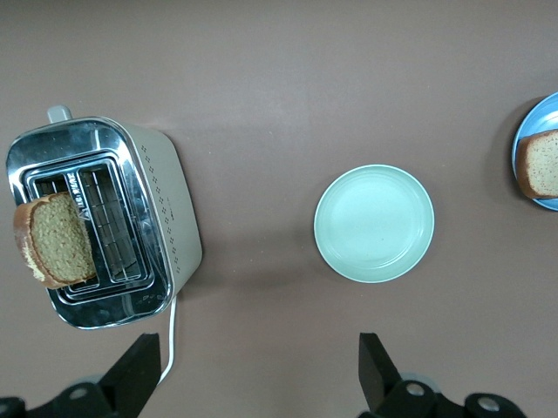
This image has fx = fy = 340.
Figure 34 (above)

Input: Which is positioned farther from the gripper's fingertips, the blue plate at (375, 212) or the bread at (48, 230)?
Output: the blue plate
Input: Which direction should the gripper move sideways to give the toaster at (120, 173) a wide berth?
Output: right
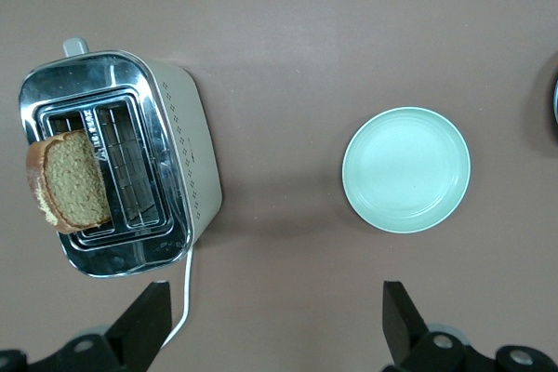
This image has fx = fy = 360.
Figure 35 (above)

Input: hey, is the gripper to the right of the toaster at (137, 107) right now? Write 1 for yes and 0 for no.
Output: 1
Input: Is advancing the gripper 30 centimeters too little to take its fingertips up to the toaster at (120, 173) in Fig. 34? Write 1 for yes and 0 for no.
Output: 0
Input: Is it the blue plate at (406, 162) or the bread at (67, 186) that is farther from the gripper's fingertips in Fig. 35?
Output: the blue plate
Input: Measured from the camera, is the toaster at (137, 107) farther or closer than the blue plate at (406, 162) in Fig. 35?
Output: closer
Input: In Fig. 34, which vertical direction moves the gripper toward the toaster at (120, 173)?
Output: up
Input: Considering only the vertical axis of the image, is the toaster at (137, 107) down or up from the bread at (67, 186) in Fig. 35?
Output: up
